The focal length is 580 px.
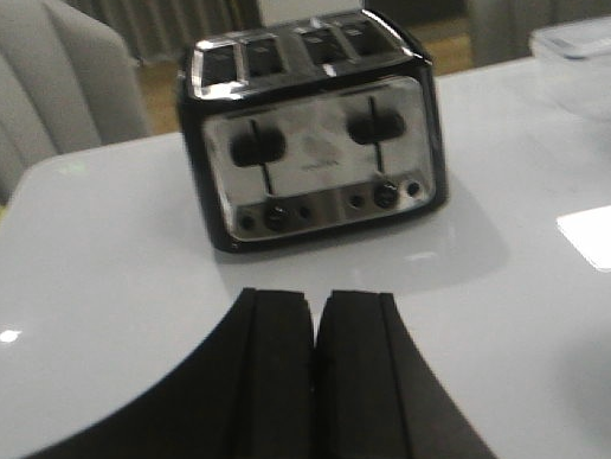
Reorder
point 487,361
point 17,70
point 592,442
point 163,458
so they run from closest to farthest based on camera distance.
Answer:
point 163,458
point 592,442
point 487,361
point 17,70

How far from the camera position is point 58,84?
1499 millimetres

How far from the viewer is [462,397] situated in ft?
1.413

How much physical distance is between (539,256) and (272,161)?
26.8 cm

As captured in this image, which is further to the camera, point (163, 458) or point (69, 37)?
point (69, 37)

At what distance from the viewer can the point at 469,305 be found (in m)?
0.508

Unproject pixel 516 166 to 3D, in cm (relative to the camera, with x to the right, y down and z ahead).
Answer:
(25.3, -7.5, 68.8)

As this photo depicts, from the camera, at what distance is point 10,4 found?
143.7 centimetres

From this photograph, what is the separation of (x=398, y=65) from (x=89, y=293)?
38.9cm

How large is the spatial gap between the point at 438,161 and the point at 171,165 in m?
0.422

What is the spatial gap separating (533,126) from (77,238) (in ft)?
1.972

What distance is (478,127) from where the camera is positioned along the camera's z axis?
30.98 inches

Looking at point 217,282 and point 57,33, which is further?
point 57,33

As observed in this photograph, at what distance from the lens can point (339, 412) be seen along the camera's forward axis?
8.1 cm

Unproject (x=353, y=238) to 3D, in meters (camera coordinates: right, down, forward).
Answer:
(0.051, 0.010, 0.619)

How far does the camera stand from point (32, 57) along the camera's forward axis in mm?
1459

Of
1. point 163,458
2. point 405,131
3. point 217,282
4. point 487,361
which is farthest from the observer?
point 217,282

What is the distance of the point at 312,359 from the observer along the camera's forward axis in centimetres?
9.8

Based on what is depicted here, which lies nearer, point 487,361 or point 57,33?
point 487,361

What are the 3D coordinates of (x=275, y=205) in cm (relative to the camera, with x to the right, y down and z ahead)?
(-3.1, -2.4, 58.7)

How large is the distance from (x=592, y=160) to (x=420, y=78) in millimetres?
271

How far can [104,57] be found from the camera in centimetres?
149.6

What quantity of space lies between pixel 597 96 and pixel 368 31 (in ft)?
1.129
